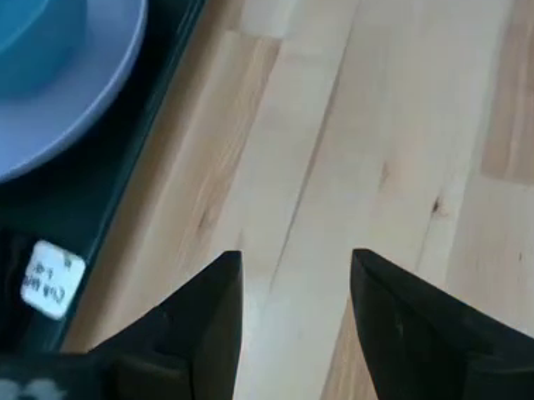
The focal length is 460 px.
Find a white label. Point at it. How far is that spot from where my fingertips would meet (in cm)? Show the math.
Where the fingertips would meet: pixel (302, 271), depth ≈ 11.0 cm
White label: pixel (48, 279), depth ≈ 28.2 cm
Ahead = object depth - fingertip depth = 28.2 - 11.0 = 17.2 cm
Right of the fingertips ≈ -14.1 cm
Down from the fingertips ≈ 3.5 cm
Total distance = √(ahead² + right² + down²) = √(17.2² + (-14.1)² + 3.5²) = 22.5 cm
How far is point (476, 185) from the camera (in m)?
0.263
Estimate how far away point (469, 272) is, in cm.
24.8
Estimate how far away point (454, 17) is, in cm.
30.4
